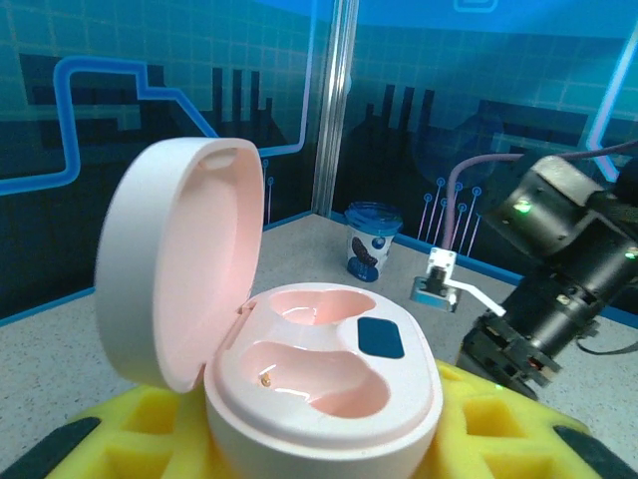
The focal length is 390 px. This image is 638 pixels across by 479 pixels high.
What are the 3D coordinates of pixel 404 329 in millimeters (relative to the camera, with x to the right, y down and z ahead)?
(17, 18, 78)

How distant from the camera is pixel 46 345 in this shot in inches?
16.68

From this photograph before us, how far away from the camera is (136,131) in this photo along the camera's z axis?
542 millimetres

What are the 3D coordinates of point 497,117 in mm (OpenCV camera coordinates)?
(324, -220, 697)

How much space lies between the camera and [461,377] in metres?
0.07

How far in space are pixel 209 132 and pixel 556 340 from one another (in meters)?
0.57

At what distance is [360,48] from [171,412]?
863mm

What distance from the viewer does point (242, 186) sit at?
3.46 inches

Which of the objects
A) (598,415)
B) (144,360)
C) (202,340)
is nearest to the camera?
(144,360)

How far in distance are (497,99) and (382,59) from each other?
245 millimetres

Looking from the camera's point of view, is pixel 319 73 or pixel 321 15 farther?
pixel 319 73

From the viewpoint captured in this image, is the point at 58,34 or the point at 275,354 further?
the point at 58,34

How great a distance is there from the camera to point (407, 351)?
7.0 centimetres

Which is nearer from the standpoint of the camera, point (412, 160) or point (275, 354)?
point (275, 354)

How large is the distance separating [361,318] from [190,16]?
61.3cm

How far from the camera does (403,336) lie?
0.07 meters

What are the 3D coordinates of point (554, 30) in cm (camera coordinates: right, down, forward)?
(37.8, -33.4, 61.5)

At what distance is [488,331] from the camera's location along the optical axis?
0.967 ft

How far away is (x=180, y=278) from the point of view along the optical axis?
6.8 cm

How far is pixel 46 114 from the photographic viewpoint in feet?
1.47

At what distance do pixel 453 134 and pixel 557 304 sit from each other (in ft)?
1.73

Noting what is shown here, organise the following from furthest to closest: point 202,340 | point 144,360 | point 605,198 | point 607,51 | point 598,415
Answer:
point 607,51 → point 598,415 → point 605,198 → point 202,340 → point 144,360
